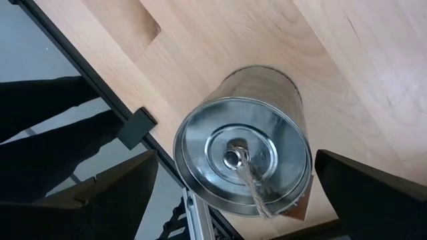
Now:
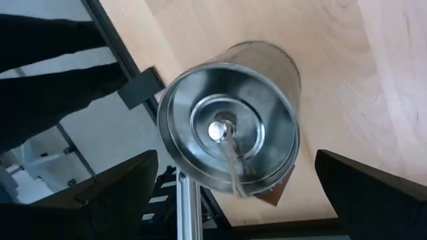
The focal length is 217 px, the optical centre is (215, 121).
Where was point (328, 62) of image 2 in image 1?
[294, 70]
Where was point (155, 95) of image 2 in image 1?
[150, 132]
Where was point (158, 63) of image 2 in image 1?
[146, 102]
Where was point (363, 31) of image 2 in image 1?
[315, 37]
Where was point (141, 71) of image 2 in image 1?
[132, 112]
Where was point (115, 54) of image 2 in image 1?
[107, 102]
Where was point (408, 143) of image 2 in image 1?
[390, 128]
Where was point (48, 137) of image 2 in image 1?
hidden
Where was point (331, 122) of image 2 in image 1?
[313, 123]
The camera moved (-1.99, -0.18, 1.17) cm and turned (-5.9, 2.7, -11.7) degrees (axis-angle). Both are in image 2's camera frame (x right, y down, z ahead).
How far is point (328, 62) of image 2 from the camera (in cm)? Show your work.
Same point in image 1: (294, 70)
Lens distortion: small
With the camera's turn undone = (294, 70) rotated by (5.9, -2.7, 11.7) degrees = (296, 63)
Disparity in x = 296 − 328 = -32 px
Pixels from centre = 296 − 215 = 81 px
Depth = (focal length × move right − pixels from centre × move ahead) / disparity = (217 × (-1.99) − 81 × 1.17) / (-32) = (-431.83 − 94.77) / (-32) = -526.6 / (-32) = 16.5 cm
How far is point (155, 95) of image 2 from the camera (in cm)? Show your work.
Same point in image 1: (150, 132)
Lens distortion: small
With the camera's turn undone = (150, 132) rotated by (5.9, -2.7, 11.7) degrees = (140, 95)
Disparity in x = 140 − 155 = -15 px
Pixels from centre = 140 − 215 = -75 px
Depth = (focal length × move right − pixels from centre × move ahead) / disparity = (217 × (-1.99) − (-75) × 1.17) / (-15) = (-431.83 − (-87.75)) / (-15) = -344.08 / (-15) = 22.9 cm
